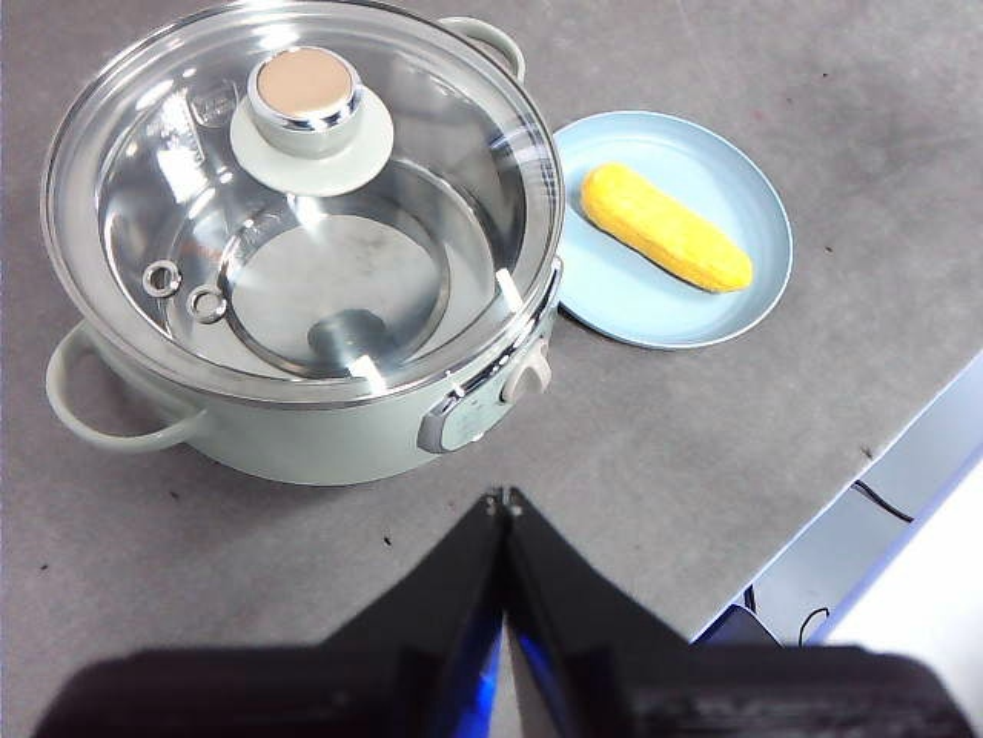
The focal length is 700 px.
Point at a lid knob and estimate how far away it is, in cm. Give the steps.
Pixel: (304, 91)
Edges: (249, 102), (360, 102)
Apparent size = 360 - 249 = 111 px
Real size: about 4.4 cm
Distance = focal length * real size / apparent size = 700 * 4.4 / 111 = 27.7 cm
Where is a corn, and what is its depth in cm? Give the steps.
Pixel: (625, 206)
Edges: (586, 178), (746, 285)
Apparent size = sqrt((746 - 586)^2 + (285 - 178)^2) = 192 px
Real size: about 13.4 cm
Distance = focal length * real size / apparent size = 700 * 13.4 / 192 = 48.9 cm
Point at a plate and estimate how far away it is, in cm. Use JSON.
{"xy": [612, 288], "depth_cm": 49.0}
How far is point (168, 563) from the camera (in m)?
0.387
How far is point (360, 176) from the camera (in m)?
0.307
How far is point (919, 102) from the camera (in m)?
0.607
